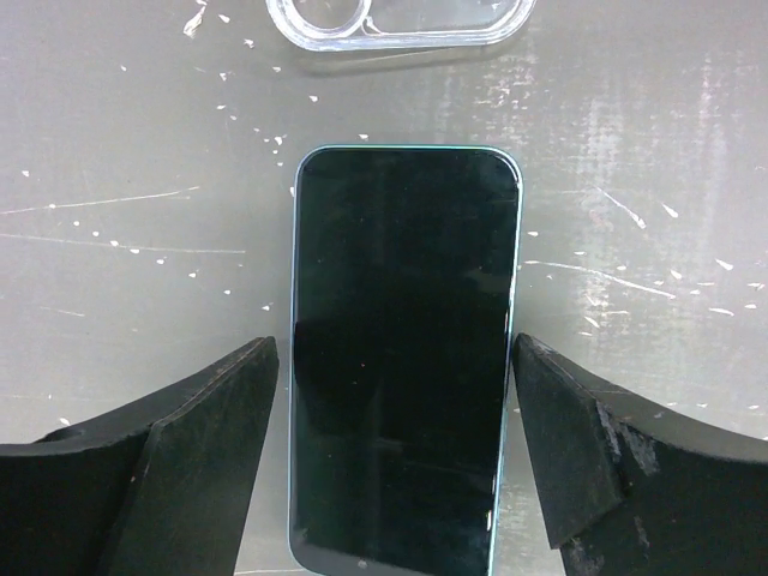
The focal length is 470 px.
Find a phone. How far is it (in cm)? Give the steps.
Location: (406, 239)
Endpoints: (292, 358), (509, 364)
Apparent size = sqrt((509 - 292)**2 + (364 - 358)**2) = 217 px
True size ~ 7.1 cm
Depth = focal length * true size / apparent size = 470 * 7.1 / 217 = 15.4 cm
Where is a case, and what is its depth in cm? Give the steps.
Location: (318, 24)
Endpoints: (277, 25), (521, 25)
Apparent size = 521 - 277 = 244 px
True size ~ 7.6 cm
Depth = focal length * true size / apparent size = 470 * 7.6 / 244 = 14.6 cm
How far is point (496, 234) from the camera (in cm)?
14.2
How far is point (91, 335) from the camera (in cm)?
17.8
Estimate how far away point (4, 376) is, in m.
0.188
